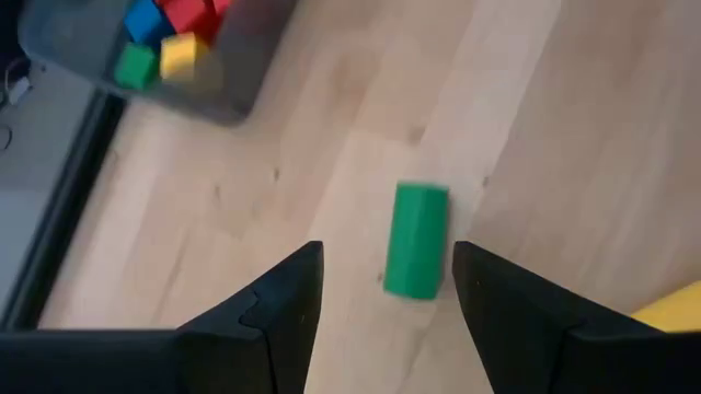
**The green cylinder sits on which side of the fingers, left or right?**
right

**Please say if the blue block is on the left or right of the tool.**
left

**By how much should the gripper move forward to bring its tips level with the blue block? Say it as you would aloud.**
twenty centimetres

**What vertical correction in the tool frame aligns the tool tip with the blue block? Say it as you would aloud.**
up: nine centimetres

**distance from camera to the green cylinder? Say it as you would aloud.**
eighteen centimetres

